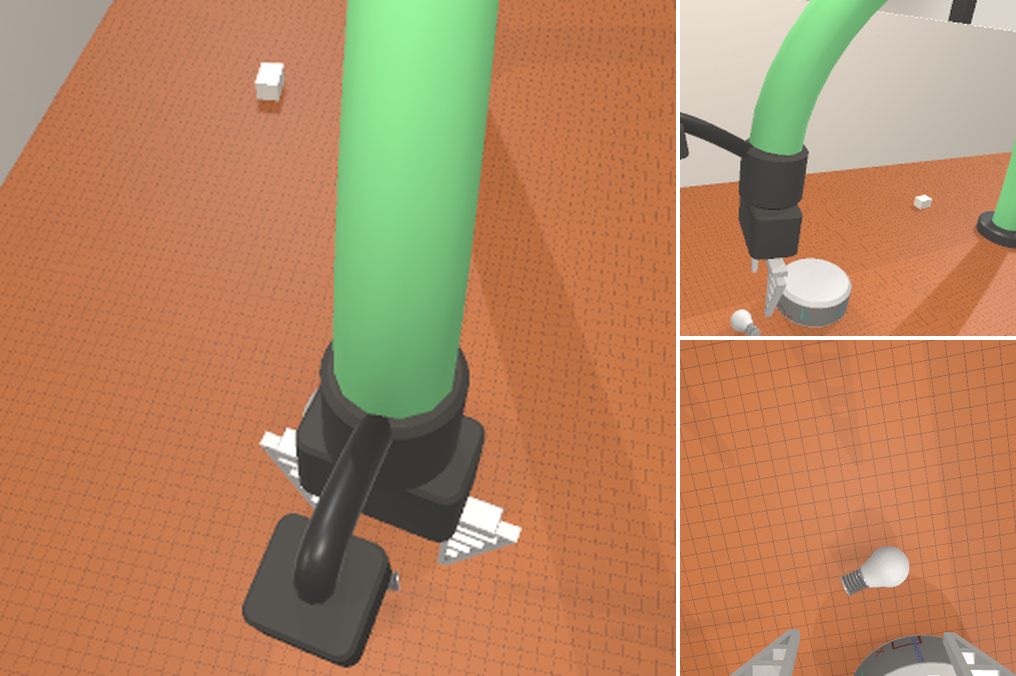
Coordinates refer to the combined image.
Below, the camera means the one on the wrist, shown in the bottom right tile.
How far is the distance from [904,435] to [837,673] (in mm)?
143

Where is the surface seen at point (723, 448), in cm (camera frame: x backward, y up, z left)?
(-20.4, 3.1, 6.5)

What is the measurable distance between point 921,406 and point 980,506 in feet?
0.20

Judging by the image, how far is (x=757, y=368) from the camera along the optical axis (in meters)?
0.20

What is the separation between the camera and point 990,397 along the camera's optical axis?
0.20 m

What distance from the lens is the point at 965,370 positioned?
0.20 metres

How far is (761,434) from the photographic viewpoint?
0.664 ft

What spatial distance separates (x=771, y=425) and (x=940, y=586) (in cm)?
12.7

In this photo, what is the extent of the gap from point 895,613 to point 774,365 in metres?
0.15

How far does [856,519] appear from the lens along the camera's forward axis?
0.21m

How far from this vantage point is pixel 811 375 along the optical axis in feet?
0.65

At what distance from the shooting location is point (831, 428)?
0.663ft

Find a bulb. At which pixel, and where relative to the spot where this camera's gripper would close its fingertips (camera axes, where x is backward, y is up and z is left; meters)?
[879, 571], offset (-0.032, 0.022, -0.006)

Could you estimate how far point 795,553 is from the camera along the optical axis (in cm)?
21.6

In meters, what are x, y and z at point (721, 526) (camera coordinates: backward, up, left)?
(-0.213, -0.010, 0.069)
